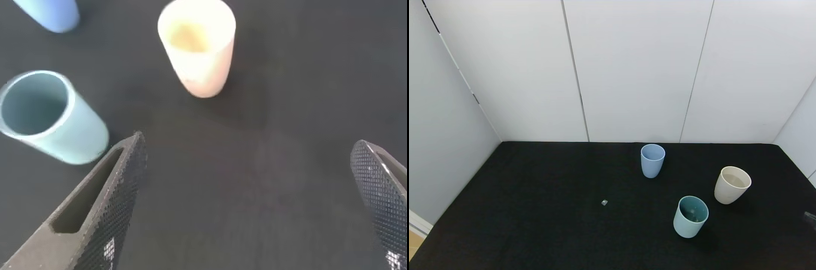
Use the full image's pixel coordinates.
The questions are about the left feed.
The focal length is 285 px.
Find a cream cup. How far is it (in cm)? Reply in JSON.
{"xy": [198, 55], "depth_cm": 27.8}
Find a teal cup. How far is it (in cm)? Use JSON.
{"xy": [47, 117], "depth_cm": 32.2}
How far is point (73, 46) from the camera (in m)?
0.404
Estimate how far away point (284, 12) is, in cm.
42.2
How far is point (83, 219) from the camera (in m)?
0.089
